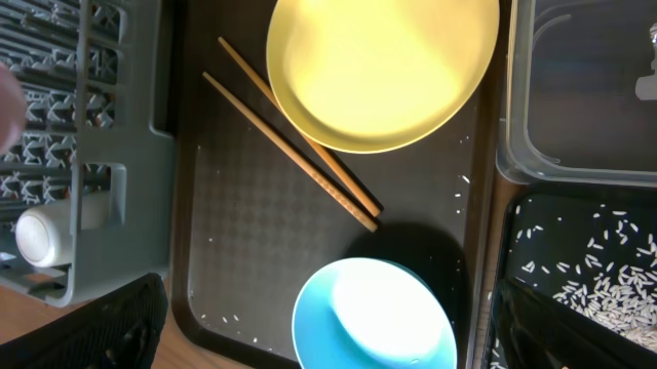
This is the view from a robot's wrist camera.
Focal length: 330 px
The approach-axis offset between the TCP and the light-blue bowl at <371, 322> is 13.3 cm.
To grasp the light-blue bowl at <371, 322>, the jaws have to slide right.
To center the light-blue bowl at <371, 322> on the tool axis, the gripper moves 3.7 cm right and 15.0 cm down.
